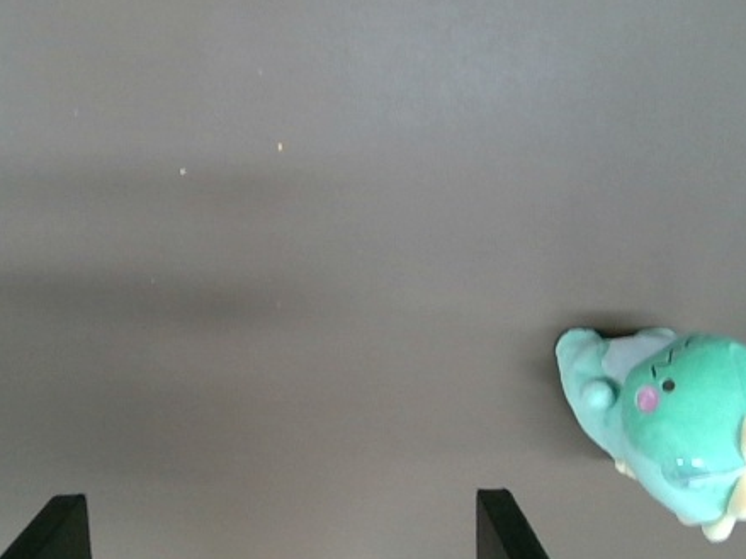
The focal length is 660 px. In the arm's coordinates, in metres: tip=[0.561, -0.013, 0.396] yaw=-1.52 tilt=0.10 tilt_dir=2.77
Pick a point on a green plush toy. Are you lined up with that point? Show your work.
Green plush toy: at (689, 427)
Where the gripper would land: (328, 235)
Offset right in the image ~ 0.229 m
Offset up in the image ~ -0.097 m
Image right, in the arm's axes = (cos(yaw), sin(yaw)) = (cos(-1.52), sin(-1.52)) = (0.051, -0.999)
Image up, in the arm's axes = (-sin(yaw), cos(yaw)) = (0.999, 0.051)
Move = offset right * image right + offset up * image up = 0.229 * (0.051, -0.999) + (-0.097) * (0.999, 0.051) = (-0.085, -0.234) m
Target = tip + move = (0.561, -0.013) + (-0.085, -0.234) = (0.476, -0.247) m
Length of the move = sqrt((-0.085)**2 + (-0.234)**2) = 0.249 m
Lined up (within 0.02 m)? 0.249 >= 0.02, so no
